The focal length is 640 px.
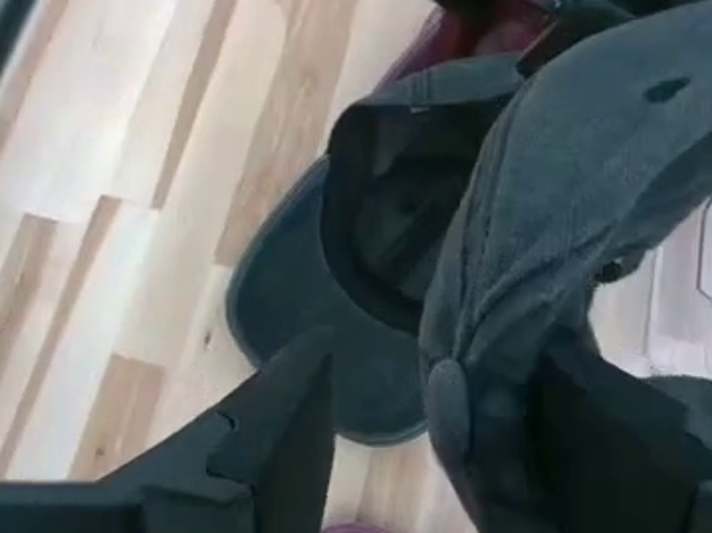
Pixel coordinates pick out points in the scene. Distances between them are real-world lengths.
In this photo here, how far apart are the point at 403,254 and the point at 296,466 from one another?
0.36 meters

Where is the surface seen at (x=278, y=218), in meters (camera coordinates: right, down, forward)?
(-0.046, -0.029, 0.389)

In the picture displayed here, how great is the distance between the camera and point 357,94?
471 millimetres

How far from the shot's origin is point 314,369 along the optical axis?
0.285 ft

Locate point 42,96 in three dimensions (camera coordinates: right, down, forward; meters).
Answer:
(-0.221, -0.121, 0.452)

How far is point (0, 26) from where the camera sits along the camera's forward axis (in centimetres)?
46.2

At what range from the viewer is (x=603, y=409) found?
0.248ft

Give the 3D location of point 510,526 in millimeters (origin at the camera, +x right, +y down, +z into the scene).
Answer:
(24, 39, 99)

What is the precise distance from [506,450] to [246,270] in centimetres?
30.7

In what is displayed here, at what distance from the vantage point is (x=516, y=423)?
0.10 metres

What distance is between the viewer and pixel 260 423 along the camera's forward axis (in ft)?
0.23

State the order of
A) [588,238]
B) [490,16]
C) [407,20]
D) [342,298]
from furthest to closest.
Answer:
1. [407,20]
2. [342,298]
3. [490,16]
4. [588,238]

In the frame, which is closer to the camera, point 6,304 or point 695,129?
point 695,129

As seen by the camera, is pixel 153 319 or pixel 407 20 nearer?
pixel 153 319

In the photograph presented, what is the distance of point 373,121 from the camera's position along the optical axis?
1.282 feet

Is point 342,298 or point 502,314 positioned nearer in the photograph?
point 502,314

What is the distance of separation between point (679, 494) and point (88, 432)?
1.321 ft

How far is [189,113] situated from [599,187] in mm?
408

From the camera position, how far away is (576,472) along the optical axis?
3.31 inches

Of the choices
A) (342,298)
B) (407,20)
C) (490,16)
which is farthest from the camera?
(407,20)

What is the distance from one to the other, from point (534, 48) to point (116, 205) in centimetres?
31.7

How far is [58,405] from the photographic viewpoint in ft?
1.33

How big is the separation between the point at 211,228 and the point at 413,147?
14.7cm
